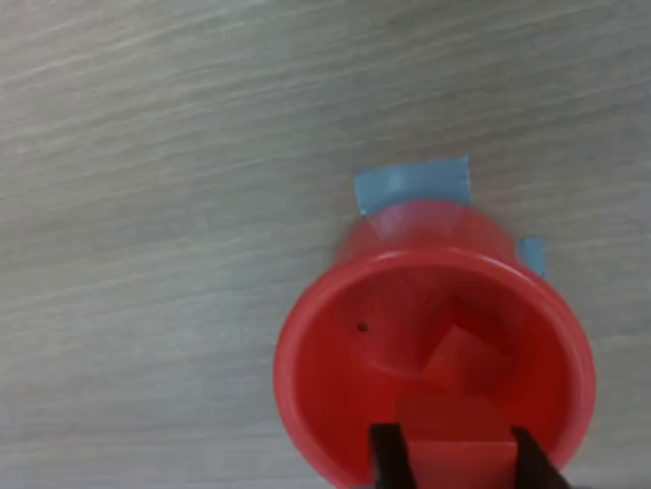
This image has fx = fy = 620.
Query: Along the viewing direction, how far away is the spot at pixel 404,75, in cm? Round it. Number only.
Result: 23
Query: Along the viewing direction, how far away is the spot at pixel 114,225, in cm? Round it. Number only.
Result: 27
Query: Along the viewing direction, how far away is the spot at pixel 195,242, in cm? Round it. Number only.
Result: 26
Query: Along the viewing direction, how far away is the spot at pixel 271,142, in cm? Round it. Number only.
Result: 24
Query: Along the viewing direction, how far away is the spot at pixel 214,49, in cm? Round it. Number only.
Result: 23
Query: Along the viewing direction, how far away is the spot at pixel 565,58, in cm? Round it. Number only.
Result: 22
